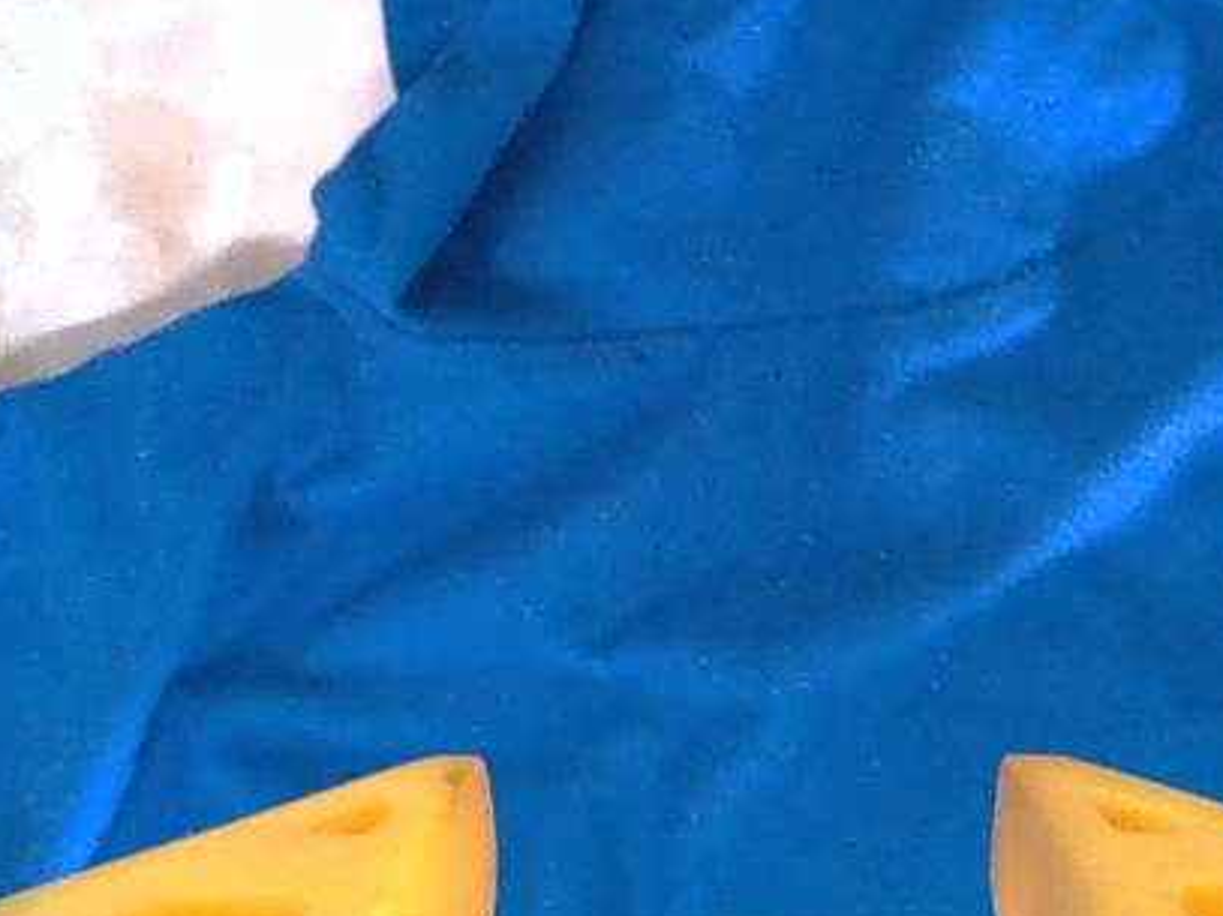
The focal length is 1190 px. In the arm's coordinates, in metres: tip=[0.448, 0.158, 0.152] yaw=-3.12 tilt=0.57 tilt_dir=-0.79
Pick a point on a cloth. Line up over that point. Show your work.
Cloth: at (918, 301)
Going straight down, the gripper lands at: (1028, 534)
Gap right in the image ≈ -0.020 m
Gap up in the image ≈ 0.041 m
Image right, in the arm's axes = (cos(yaw), sin(yaw)) = (cos(-3.12), sin(-3.12)) = (-1.000, -0.022)
Image up, in the arm's axes = (-sin(yaw), cos(yaw)) = (0.022, -1.000)
Move = gap right × image right + gap up × image up = -0.020 × (-1.000, -0.022) + 0.041 × (0.022, -1.000) = (0.021, -0.041) m
Target = tip + move = (0.448, 0.158) + (0.021, -0.041) = (0.469, 0.117) m
Length of the move = √(0.021² + (-0.041)²) = 0.046 m
Lined up before the move (within 0.02 m)? 0.046 ≥ 0.02, so no
